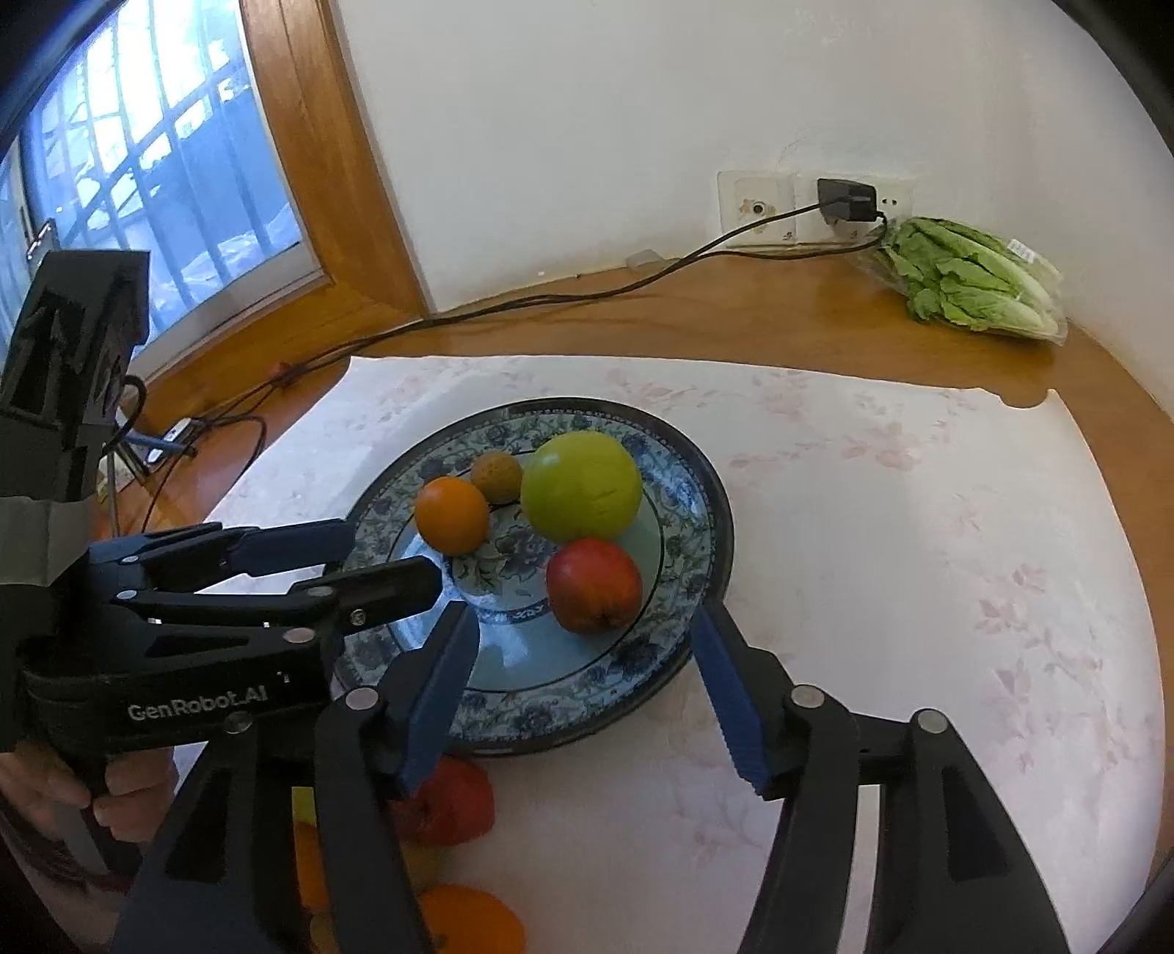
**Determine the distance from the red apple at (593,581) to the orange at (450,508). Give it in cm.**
7.1cm

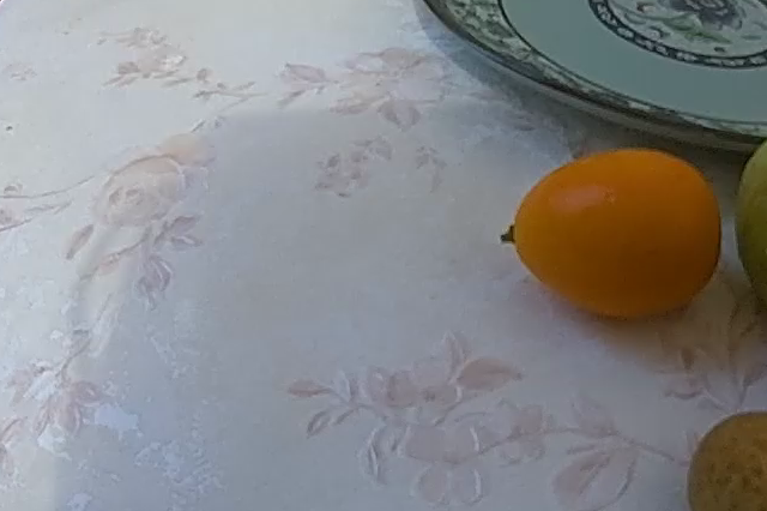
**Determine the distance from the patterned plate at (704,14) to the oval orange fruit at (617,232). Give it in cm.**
12.6cm

